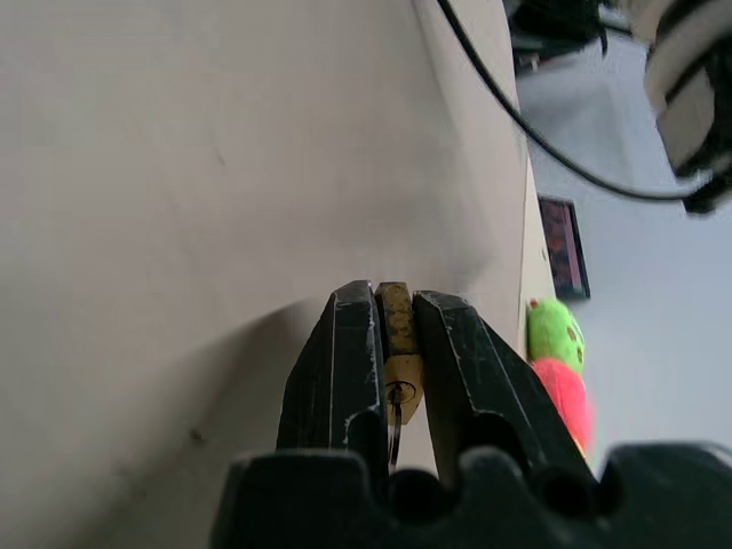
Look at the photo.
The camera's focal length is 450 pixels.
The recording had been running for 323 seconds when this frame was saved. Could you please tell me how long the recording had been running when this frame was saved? The recording had been running for 323 seconds.
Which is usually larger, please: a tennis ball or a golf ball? A tennis ball
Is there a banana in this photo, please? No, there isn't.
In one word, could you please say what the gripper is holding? Padlock
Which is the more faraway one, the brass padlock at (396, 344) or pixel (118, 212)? The brass padlock at (396, 344)
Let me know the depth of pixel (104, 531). 6.3 cm
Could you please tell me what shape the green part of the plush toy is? The green part of the plush toy is round.
